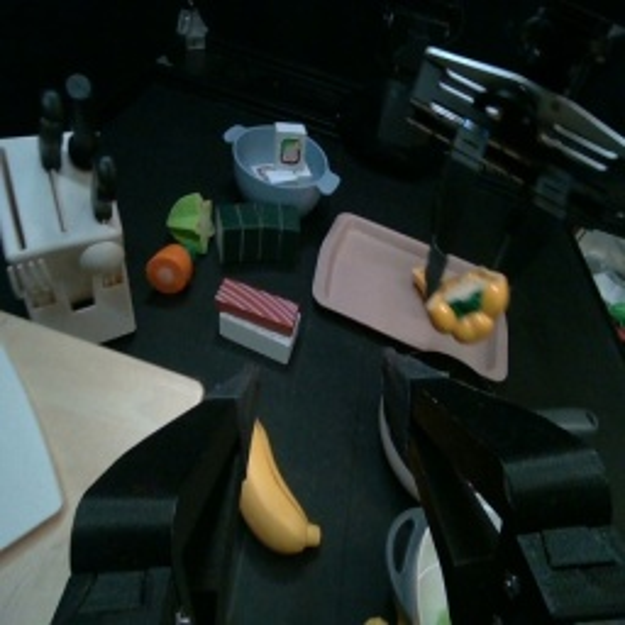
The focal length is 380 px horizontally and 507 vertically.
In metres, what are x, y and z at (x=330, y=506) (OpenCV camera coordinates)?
(0.014, 0.121, 0.322)

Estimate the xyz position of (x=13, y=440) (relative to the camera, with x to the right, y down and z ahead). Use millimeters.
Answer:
(-141, 44, 178)

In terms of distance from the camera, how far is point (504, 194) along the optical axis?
701 mm

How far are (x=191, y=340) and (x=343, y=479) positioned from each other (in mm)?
185

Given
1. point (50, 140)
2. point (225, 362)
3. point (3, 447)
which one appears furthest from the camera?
point (225, 362)

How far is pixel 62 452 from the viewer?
18.5 centimetres

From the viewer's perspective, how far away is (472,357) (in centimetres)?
45.5

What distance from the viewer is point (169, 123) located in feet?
2.055

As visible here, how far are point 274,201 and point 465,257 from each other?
290 millimetres

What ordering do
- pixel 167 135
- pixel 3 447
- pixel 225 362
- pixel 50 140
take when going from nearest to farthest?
pixel 3 447, pixel 50 140, pixel 225 362, pixel 167 135

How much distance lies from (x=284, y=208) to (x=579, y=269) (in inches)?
19.08

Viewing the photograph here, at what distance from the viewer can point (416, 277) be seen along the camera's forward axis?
49.6 centimetres

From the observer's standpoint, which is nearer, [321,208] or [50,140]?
[50,140]

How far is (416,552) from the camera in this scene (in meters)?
0.246

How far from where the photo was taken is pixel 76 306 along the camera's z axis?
34.1 cm

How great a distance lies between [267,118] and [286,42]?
0.742 ft

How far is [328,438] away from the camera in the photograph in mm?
359

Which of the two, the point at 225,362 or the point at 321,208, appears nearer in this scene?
the point at 225,362

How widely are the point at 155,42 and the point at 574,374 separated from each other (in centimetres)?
79.7

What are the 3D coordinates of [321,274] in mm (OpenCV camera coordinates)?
(9, -38, 472)

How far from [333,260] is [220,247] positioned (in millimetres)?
145

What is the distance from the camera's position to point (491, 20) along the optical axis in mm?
746

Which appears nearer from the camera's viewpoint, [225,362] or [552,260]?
[225,362]
